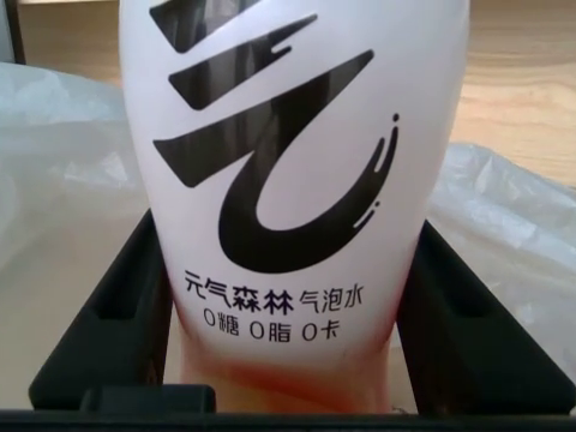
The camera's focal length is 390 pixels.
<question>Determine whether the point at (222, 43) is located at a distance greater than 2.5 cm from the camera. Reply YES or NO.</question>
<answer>YES</answer>
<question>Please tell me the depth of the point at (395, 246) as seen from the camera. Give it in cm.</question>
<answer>about 7.9 cm</answer>
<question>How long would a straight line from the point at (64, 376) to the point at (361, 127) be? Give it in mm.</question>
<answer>about 64 mm</answer>
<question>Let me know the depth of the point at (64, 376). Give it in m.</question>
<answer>about 0.062 m</answer>
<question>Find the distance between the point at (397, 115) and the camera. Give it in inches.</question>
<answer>about 2.5 in</answer>
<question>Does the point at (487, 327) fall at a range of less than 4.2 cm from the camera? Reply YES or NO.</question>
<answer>NO</answer>
